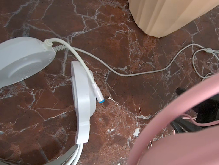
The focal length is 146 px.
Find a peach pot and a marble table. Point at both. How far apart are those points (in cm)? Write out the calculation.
Peach pot: pixel (168, 6), depth ≈ 29.6 cm
Marble table: pixel (56, 6), depth ≈ 31.2 cm
Gap across the image ≈ 23.7 cm
Depth gap = 31.2 - 29.6 = 1.6 cm
Total distance = √(gap across the image² + depth gap²) = √(23.7² + 1.6²) = 23.8 cm
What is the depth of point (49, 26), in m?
0.300
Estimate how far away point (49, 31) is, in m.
0.299
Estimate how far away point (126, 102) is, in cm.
35.3
